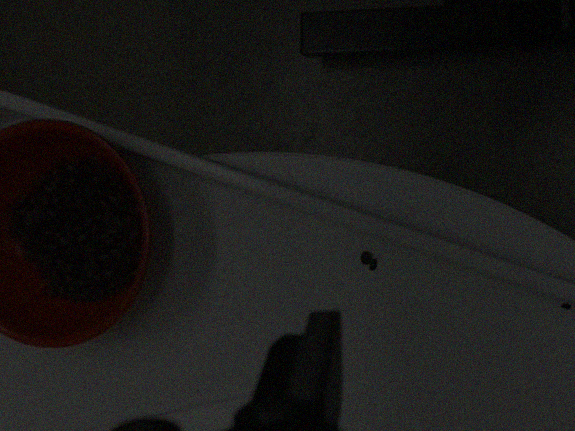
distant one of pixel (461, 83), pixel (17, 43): Pixel (17, 43).
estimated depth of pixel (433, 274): 512 millimetres.
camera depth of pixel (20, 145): 586 millimetres.
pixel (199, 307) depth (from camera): 575 millimetres.
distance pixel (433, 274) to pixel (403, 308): 34 millimetres.
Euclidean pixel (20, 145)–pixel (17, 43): 1040 millimetres.
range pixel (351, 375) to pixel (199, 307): 130 millimetres.
